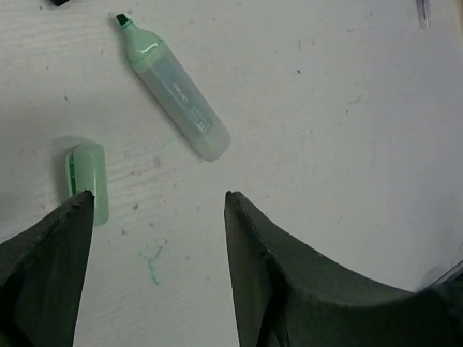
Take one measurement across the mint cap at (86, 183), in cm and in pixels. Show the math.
Actual size ≈ 1.9 cm
Edges: (68, 185), (106, 182)
Size in the image = sqrt((106 - 68)^2 + (185 - 182)^2) = 38 px
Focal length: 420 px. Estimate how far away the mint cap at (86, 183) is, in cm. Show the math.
Depth = focal length * actual size / size in the image = 420 * 1.9 / 38 = 21.0 cm
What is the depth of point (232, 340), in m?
0.290
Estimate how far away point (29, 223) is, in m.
0.210
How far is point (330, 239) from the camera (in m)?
0.343
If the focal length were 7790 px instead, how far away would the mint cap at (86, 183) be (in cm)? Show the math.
Depth = focal length * actual size / size in the image = 7790 * 1.9 / 38 = 389.5 cm
